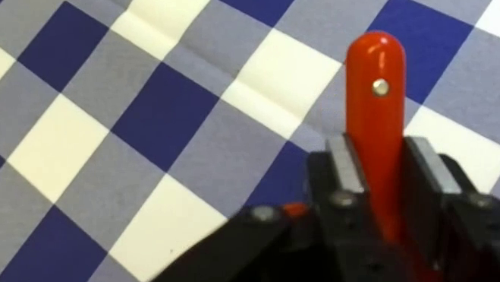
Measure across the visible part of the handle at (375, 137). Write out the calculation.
Actual size ≈ 1.5 cm
Edges: (349, 137), (402, 137)
Size in the image = 402 − 349 = 53 px
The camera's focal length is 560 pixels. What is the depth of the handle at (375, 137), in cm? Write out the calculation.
Distance = focal length × actual size ÷ size in the image = 560 × 1.5 ÷ 53 = 15.8 cm
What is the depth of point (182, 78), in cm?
27.5
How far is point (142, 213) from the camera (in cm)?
25.2
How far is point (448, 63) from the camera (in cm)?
24.0
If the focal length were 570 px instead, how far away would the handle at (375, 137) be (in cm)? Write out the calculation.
Distance = focal length × actual size ÷ size in the image = 570 × 1.5 ÷ 53 = 16.1 cm
